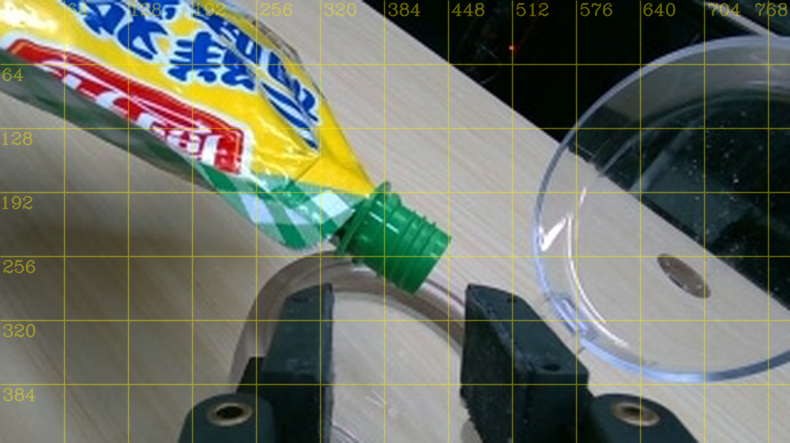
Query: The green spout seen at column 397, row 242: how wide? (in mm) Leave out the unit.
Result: 20
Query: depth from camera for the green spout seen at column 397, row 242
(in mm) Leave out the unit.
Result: 113
